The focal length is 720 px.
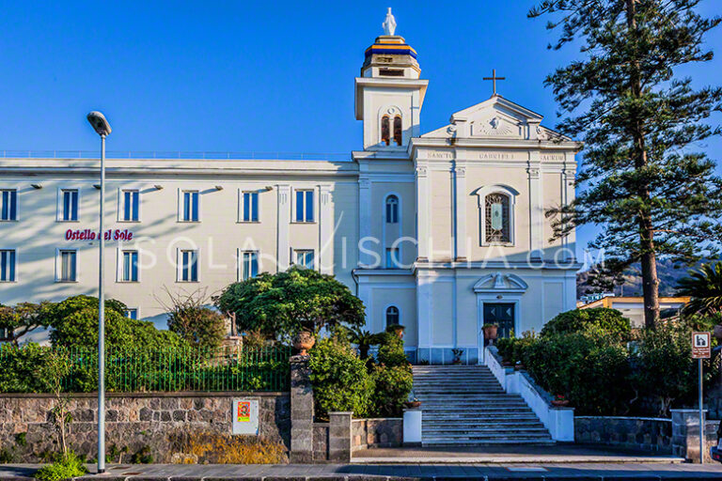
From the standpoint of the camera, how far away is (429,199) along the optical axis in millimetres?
30375

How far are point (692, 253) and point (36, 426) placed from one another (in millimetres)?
19105

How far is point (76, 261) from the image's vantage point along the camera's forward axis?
31609 mm

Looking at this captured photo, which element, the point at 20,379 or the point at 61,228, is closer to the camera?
the point at 20,379

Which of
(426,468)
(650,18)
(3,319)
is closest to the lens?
(426,468)

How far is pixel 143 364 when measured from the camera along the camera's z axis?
15812 millimetres

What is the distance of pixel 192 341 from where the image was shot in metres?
21.6

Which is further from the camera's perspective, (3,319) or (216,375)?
(3,319)

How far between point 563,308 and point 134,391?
65.1ft

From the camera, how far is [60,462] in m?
13.9

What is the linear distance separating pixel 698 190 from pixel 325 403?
13.5 metres

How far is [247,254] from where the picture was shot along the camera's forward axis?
32.4 metres

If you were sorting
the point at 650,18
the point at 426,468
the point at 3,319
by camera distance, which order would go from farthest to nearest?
the point at 3,319, the point at 650,18, the point at 426,468

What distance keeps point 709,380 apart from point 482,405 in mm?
6208

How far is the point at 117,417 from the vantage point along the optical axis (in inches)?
605

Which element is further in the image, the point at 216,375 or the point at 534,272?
the point at 534,272

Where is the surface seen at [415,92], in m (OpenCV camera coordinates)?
(2.64, -7.10, 34.34)

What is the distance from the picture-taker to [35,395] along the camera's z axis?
15.4 meters

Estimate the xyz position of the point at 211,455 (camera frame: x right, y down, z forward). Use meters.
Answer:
(-3.17, 4.56, 15.23)

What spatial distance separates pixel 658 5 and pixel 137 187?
22256 millimetres

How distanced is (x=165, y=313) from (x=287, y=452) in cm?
1759

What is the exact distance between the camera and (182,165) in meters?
32.4

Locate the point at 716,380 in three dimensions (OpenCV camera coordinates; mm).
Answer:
(8130, 3190, 16375)
